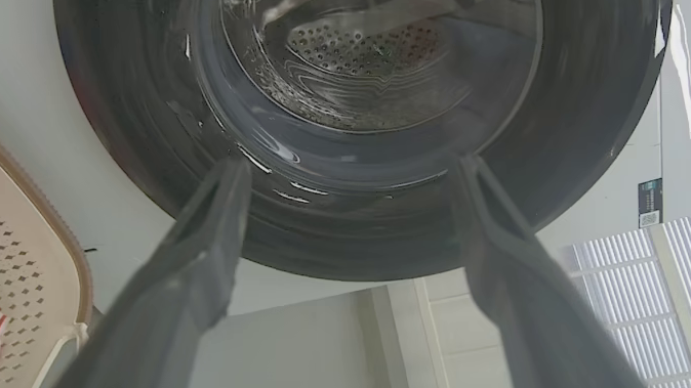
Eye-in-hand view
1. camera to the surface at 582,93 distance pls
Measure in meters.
about 0.415 m
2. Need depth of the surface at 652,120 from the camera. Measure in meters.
about 0.466 m
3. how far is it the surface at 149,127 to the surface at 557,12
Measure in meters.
about 0.369 m
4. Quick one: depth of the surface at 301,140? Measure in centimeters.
about 54.4 cm
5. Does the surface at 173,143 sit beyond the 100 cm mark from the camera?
no
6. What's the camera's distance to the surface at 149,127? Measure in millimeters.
about 465 mm
